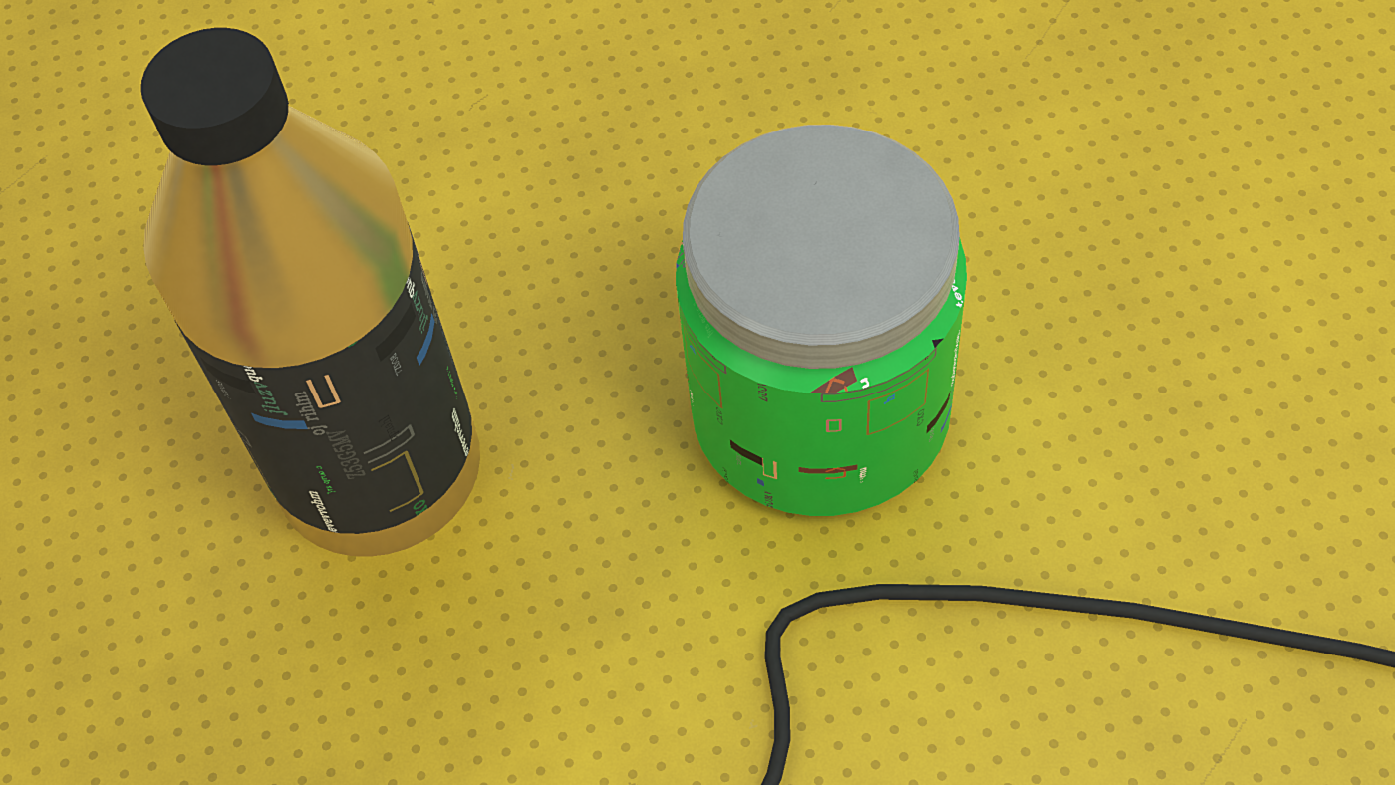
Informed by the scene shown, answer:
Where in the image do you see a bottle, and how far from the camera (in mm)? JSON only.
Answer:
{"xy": [304, 302], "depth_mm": 418}

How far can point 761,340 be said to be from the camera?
44.7 cm

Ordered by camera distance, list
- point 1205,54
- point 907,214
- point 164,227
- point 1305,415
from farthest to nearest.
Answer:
point 1205,54 → point 1305,415 → point 907,214 → point 164,227

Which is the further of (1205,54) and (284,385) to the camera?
(1205,54)

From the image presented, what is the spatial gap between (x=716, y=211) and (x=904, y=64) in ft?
0.580

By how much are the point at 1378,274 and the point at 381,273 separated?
0.320 meters

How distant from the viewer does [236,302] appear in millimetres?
416

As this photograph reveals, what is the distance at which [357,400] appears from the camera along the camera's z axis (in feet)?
1.493

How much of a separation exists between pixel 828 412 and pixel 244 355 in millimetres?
151

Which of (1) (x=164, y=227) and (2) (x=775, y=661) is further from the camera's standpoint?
(2) (x=775, y=661)

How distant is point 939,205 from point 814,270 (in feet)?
0.127

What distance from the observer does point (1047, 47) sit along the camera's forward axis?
0.613 metres

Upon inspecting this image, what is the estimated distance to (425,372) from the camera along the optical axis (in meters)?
0.473

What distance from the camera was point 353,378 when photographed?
44.7 cm

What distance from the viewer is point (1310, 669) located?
486mm

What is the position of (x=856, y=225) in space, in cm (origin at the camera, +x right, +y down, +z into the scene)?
(4.2, -4.4, 45.9)

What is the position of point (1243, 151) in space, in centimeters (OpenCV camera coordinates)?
(18.2, -8.0, 58.3)

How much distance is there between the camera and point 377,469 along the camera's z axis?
48.4cm
